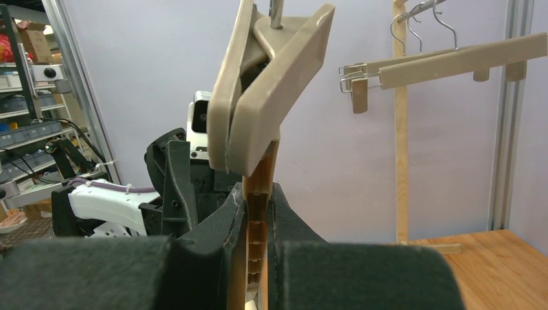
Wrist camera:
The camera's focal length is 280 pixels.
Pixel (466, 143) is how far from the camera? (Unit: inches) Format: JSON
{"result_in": 27.7}
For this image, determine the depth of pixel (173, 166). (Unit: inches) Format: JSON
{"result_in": 10.1}
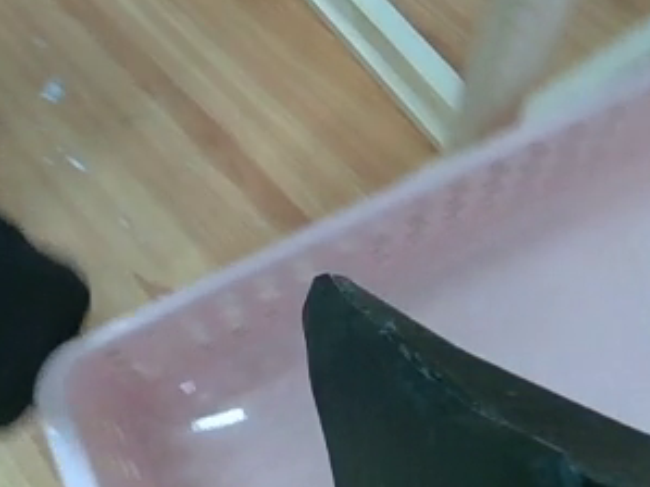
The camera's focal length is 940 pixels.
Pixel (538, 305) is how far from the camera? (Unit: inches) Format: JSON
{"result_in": 15.8}
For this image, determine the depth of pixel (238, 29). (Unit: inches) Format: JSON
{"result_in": 17.4}
